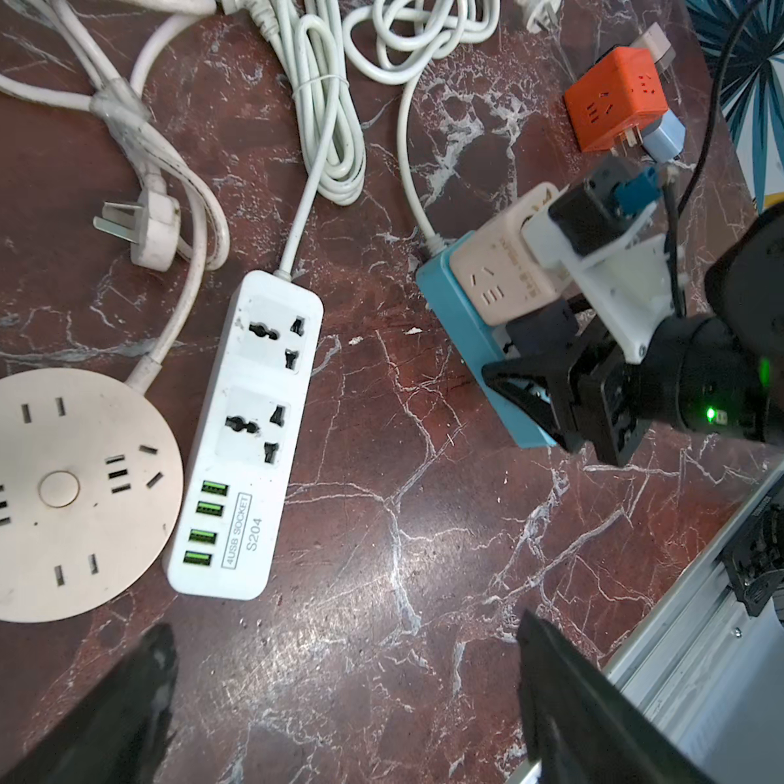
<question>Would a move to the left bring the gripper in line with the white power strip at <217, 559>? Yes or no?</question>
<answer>Yes.</answer>
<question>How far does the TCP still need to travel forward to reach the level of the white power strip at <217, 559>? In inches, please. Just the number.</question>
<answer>3.7</answer>
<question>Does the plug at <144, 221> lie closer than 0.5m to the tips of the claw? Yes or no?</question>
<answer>Yes.</answer>
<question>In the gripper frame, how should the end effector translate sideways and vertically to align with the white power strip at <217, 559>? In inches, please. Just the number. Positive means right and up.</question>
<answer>(-2.5, -3.0)</answer>
